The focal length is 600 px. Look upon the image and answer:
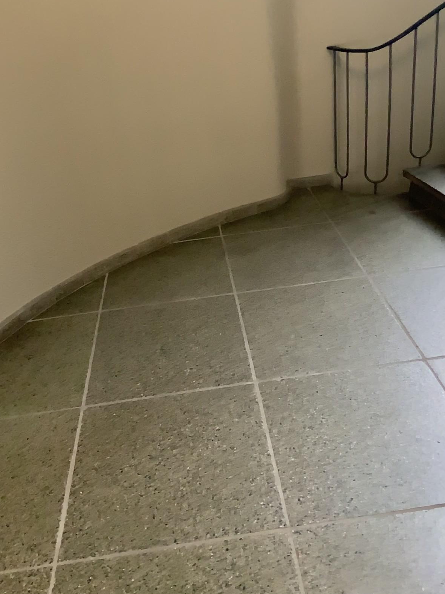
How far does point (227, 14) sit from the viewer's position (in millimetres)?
3297

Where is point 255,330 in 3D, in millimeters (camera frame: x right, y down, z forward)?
(148, 151, 2682)

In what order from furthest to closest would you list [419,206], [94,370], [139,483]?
[419,206], [94,370], [139,483]

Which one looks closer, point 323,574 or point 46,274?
point 323,574

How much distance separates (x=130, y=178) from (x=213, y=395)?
59.7 inches

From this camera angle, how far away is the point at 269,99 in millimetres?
3680

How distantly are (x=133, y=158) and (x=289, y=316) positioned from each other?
50.5 inches

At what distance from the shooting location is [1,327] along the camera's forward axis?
110 inches

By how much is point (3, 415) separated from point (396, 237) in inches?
88.8

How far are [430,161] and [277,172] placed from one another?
1.10 metres

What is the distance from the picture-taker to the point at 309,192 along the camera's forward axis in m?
4.14

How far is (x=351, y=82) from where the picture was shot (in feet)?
12.9

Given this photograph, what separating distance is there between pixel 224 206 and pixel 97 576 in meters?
2.53

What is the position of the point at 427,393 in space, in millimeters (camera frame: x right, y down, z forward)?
(753, 352, 2195)

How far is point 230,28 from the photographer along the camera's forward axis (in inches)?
131

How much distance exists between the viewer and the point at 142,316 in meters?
2.89

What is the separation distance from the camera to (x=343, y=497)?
5.99 feet

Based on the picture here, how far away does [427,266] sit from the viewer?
120 inches

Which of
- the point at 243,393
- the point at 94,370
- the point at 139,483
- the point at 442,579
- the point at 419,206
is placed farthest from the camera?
the point at 419,206

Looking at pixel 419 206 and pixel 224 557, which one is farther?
pixel 419 206

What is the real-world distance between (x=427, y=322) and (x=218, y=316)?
0.94 meters

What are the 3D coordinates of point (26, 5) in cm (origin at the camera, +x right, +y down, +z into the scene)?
(-86, -128, 261)

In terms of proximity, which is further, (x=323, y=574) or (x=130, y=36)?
(x=130, y=36)
